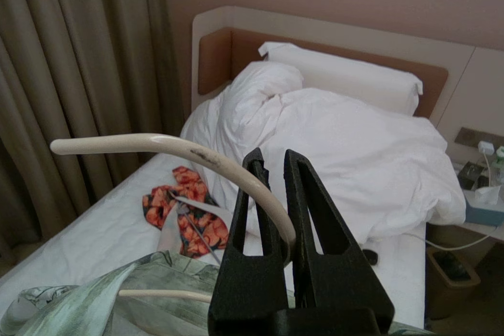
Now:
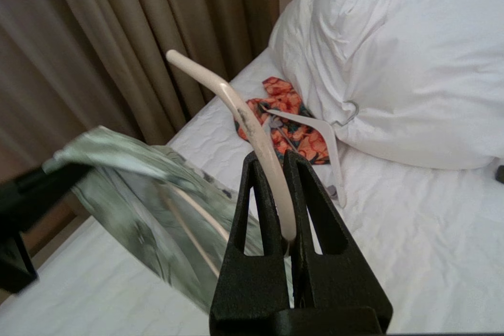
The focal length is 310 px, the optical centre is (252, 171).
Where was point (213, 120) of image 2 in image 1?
[121, 204]
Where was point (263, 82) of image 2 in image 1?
[173, 170]
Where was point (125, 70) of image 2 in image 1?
[26, 146]
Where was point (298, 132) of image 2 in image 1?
[203, 219]
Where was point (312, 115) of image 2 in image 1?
[217, 204]
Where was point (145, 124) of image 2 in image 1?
[41, 203]
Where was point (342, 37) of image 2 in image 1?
[242, 141]
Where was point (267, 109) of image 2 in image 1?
[175, 196]
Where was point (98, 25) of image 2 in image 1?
[3, 101]
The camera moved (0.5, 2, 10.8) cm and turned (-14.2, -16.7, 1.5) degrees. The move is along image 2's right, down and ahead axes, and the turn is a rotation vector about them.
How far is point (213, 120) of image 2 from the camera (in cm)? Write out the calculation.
Match in image 1: (121, 204)
Lens distortion: small
With the camera's turn undone = (121, 204) rotated by (14.2, 16.7, -1.5) degrees = (218, 129)
Shift in y = 129 - 120 = 9 px, too small to triangulate
Depth ~ 116.6 cm
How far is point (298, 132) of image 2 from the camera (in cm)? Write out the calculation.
Match in image 1: (203, 219)
Lens distortion: small
With the camera's turn undone = (203, 219) rotated by (14.2, 16.7, -1.5) degrees = (295, 141)
Shift in y = 141 - 132 = 9 px, too small to triangulate
Depth ~ 100.7 cm
